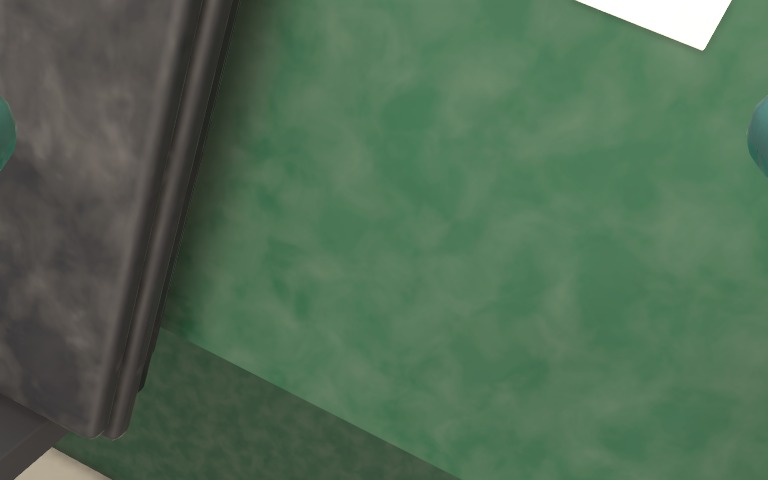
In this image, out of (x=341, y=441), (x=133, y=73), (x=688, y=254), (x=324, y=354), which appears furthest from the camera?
(x=341, y=441)

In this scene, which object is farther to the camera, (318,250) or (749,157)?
(318,250)

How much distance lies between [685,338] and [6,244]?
0.496 metres

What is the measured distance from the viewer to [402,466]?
1.555m

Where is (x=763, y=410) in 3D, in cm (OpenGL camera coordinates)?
(28.7, -12.9, -50.0)

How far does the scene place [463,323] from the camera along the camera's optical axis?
0.545 meters

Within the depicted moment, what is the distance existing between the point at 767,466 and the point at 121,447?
168.3 centimetres

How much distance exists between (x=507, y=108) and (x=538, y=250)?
0.363 ft

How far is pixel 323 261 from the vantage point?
0.562 m

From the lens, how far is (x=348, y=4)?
1.579ft

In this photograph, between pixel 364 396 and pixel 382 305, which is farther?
pixel 364 396

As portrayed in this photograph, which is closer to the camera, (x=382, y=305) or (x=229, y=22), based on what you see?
(x=229, y=22)

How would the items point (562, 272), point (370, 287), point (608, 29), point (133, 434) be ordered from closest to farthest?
point (608, 29), point (562, 272), point (370, 287), point (133, 434)

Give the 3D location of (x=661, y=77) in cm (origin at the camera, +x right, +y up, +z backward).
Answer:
(18.5, 10.8, -44.1)

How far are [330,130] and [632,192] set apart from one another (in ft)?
0.754

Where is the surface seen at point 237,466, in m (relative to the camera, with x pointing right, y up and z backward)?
(-0.377, -0.583, -1.705)

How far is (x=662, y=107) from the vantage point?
1.466 ft

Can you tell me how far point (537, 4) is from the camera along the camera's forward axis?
44.6 centimetres

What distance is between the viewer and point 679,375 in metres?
0.509

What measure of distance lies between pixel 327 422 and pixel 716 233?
1.246m

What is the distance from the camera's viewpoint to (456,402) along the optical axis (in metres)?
0.574

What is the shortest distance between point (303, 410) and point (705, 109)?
1.307m

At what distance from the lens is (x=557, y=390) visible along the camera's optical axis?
54.3 centimetres
